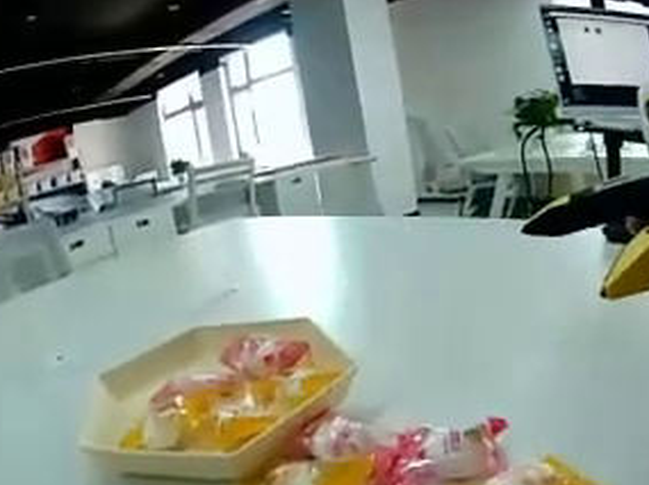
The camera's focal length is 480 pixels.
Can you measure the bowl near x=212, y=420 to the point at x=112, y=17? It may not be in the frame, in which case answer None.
Around 4.90 m, point to point.
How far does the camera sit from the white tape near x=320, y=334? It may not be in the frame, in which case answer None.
None
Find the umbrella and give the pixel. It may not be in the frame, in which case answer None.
None
